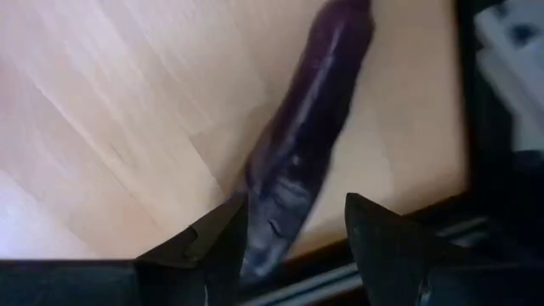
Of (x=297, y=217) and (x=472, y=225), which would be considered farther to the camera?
(x=472, y=225)

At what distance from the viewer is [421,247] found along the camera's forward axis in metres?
0.064

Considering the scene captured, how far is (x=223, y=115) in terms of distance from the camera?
5.51 inches

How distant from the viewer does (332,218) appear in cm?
18.0

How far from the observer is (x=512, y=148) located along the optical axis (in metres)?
0.155

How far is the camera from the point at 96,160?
144mm

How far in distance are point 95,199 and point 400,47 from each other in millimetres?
182

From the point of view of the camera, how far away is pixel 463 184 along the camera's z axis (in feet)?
0.590

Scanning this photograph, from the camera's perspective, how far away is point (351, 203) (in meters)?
0.098

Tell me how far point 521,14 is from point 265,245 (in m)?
0.156

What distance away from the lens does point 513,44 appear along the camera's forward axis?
120 mm

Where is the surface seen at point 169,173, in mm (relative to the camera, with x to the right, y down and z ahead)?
(-58, 10, 152)

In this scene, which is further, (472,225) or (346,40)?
(472,225)

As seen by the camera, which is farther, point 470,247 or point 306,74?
point 470,247

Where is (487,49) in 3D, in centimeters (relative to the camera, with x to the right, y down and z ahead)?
(10.2, -5.1, 13.0)

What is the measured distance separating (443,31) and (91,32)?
0.530ft

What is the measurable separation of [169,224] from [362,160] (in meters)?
0.123
